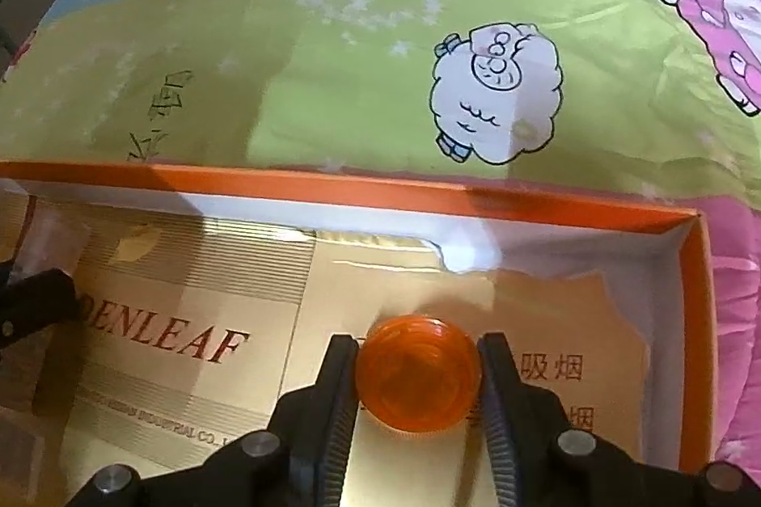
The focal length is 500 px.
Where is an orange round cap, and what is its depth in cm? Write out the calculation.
Location: (418, 365)
Endpoints: (418, 315), (418, 432)
Apparent span = 432 - 315 = 117 px
Real span ~ 2.8 cm
Depth = focal length * real span / apparent span = 500 * 2.8 / 117 = 12.0 cm
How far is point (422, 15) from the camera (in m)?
0.205
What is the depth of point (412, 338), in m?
0.116
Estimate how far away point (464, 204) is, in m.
0.130
